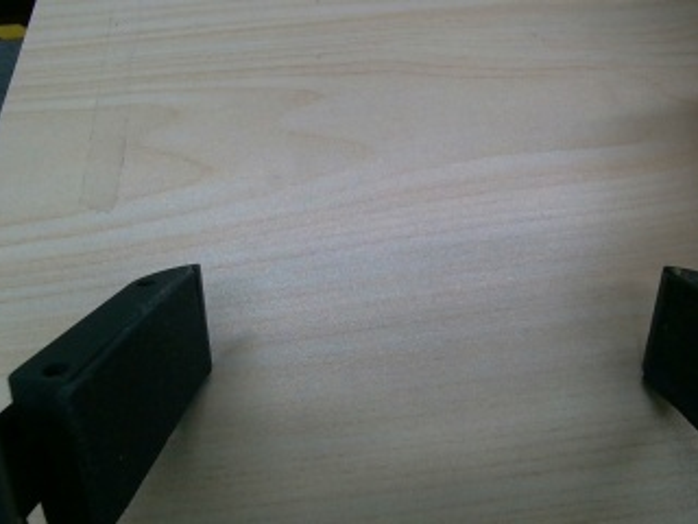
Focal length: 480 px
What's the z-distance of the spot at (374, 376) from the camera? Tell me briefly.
In this image, the depth of the spot at (374, 376) is roughly 9.7 centimetres.

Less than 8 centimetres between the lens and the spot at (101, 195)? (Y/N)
N

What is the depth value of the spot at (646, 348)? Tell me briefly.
The depth of the spot at (646, 348) is 9.0 centimetres.

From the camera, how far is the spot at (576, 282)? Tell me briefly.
From where the picture was taken, the spot at (576, 282) is about 10.2 centimetres away.

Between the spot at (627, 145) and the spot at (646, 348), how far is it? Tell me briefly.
The distance separating the spot at (646, 348) and the spot at (627, 145) is roughly 5.7 centimetres.

